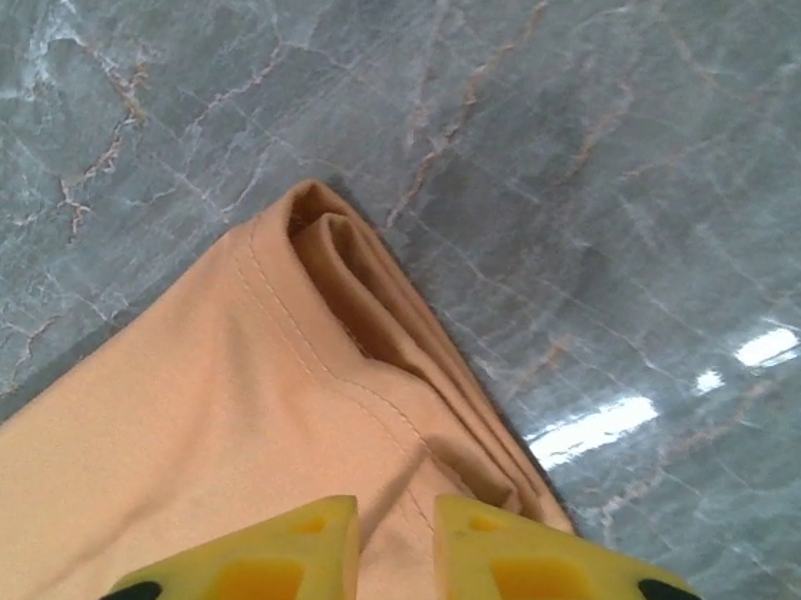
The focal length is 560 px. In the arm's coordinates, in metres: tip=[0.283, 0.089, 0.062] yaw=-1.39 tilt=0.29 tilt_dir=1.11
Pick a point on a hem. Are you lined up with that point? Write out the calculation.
Hem: at (300, 340)
Going straight down, the gripper lands at: (435, 416)
Error right in the picture ≈ -0.032 m
Error up in the picture ≈ 0.017 m
Picture right, in the arm's axes = (cos(yaw), sin(yaw)) = (cos(-1.39), sin(-1.39)) = (0.180, -0.984)
Picture up, in the arm's axes = (-sin(yaw), cos(yaw)) = (0.984, 0.180)
Move = error right × picture right + error up × picture up = -0.032 × (0.180, -0.984) + 0.017 × (0.984, 0.180) = (0.011, 0.035) m
New position = tip + move = (0.283, 0.089) + (0.011, 0.035) = (0.294, 0.124) m
Distance to move = √(0.011² + 0.035²) = 0.037 m
Lined up (within 0.02 m)? 0.037 ≥ 0.02, so no
